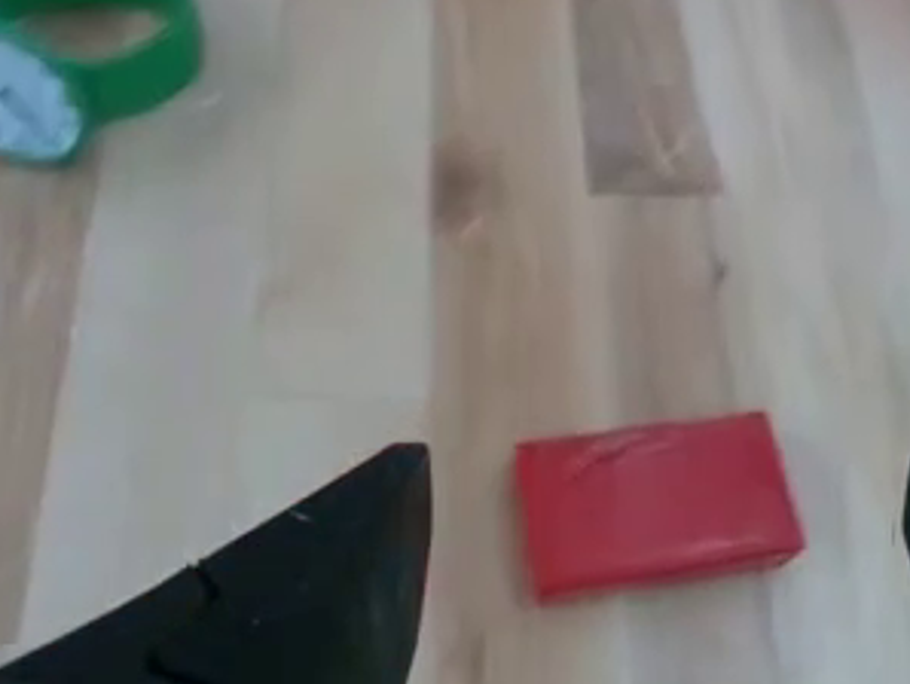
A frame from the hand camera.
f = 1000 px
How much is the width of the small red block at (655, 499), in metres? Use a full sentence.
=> A gripper closing on the small red block at (655, 499) needs an opening of about 0.034 metres.
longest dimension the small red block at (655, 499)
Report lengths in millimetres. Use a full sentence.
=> The actual length of the small red block at (655, 499) is close to 61 millimetres.
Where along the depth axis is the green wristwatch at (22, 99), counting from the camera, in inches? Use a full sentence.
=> The distance between the lens and the green wristwatch at (22, 99) is 9.7 inches.
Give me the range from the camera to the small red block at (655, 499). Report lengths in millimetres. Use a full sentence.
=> From the viewpoint of this photo, the small red block at (655, 499) is 225 millimetres away.
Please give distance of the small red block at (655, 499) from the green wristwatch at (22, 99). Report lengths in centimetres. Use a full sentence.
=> distance from the small red block at (655, 499) to the green wristwatch at (22, 99) is roughly 18.4 centimetres
